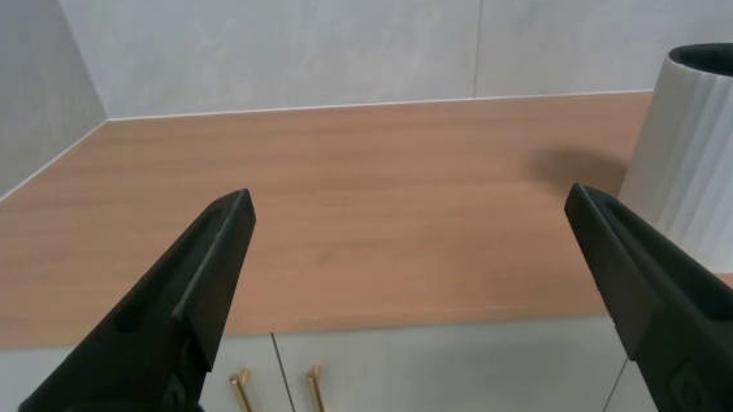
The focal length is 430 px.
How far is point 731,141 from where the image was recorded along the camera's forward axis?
13.80 inches

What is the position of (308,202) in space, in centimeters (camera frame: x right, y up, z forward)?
(-7.9, 0.5, 57.7)

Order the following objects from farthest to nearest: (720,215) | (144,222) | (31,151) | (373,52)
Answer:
(373,52), (31,151), (144,222), (720,215)

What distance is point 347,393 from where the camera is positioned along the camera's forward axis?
0.46m

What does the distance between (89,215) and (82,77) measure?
39.0 centimetres

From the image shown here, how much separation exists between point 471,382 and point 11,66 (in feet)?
2.67

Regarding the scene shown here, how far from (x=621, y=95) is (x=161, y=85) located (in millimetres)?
960

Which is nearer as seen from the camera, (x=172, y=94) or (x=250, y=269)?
(x=250, y=269)

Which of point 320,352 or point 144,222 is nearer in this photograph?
point 320,352

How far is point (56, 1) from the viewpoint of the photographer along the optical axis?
0.77 meters

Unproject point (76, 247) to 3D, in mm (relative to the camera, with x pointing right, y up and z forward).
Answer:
(-353, -51, 515)

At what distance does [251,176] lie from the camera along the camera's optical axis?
647mm

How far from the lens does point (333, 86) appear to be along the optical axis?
0.88m

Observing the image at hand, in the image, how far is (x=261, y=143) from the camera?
0.75m

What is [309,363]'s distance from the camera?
41.8 centimetres

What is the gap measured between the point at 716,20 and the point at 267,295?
1.02 metres

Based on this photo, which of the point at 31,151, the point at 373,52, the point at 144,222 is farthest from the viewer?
the point at 373,52

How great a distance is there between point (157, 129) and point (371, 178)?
475 millimetres

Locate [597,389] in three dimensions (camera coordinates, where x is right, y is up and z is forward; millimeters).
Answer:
(275, -219, 485)

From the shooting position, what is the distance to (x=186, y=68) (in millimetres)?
842

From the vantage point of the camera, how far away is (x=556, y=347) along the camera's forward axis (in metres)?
0.42

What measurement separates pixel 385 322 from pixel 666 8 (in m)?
0.87
